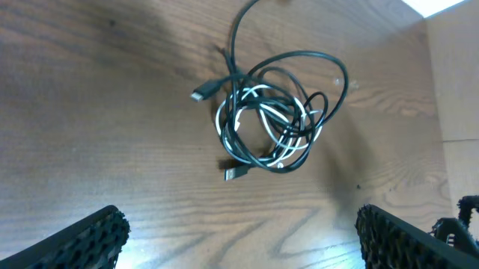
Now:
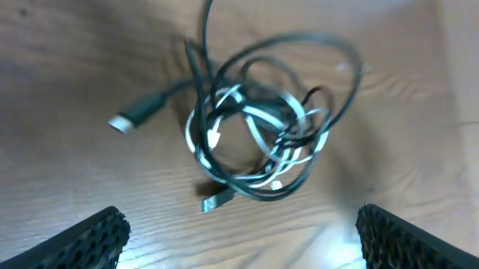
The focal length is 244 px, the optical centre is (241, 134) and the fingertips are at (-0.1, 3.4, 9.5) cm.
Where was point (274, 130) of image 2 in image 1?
[283, 123]
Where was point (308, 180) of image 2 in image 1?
[305, 164]
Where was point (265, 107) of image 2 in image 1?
[276, 105]
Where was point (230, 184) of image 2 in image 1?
[247, 161]
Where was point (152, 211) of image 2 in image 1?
[186, 175]
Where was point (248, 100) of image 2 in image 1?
[263, 99]
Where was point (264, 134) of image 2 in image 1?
[273, 126]
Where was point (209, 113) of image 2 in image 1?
[237, 103]
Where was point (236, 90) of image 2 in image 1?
[254, 90]
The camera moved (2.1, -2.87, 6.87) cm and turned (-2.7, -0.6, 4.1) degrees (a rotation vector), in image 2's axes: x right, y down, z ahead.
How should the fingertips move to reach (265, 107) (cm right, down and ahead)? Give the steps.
In image 1: (276, 105)
Lens distortion: small, but the shift is too small to rely on once the turn is undone
Depth by eye ≈ 24.9 cm
Right of the camera = (x − centre x) × depth / focal length = (265 − 241) × 24.9 / 244 = 2.4 cm
Down from the camera = (y − centre y) × depth / focal length = (107 − 134) × 24.9 / 244 = -2.8 cm
Offset = (right, down, depth) − fingertips = (2.4, -2.8, 24.9) − (-0.1, 3.4, 9.5) = (2.5, -6.2, 15.4) cm
Is that point where the fingertips would close? no
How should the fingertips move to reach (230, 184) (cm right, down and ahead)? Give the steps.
In image 1: (247, 161)
Lens distortion: small
Without the rotation = (247, 161) rotated by (2.7, 0.6, -4.1) degrees = (251, 149)
Parallax in y = 149 − 184 = -35 px
Pixels from centre = 149 − 134 = 15 px
Depth = (focal length × move down − pixels from centre × move ahead) / parallax = (244 × (-2.87) − 15 × 6.87) / (-35) = (-700.28 − 103.05) / (-35) = -803.33 / (-35) = 23.0 cm
Right of the camera = (x − centre x) × depth / focal length = (230 − 241) × 23.0 / 244 = -1.0 cm
Down from the camera = (y − centre y) × depth / focal length = (184 − 134) × 23.0 / 244 = 4.7 cm
Offset = (right, down, depth) − fingertips = (-1.0, 4.7, 23.0) − (-0.1, 3.4, 9.5) = (-0.9, 1.3, 13.5) cm
Is that point where the fingertips would close? no
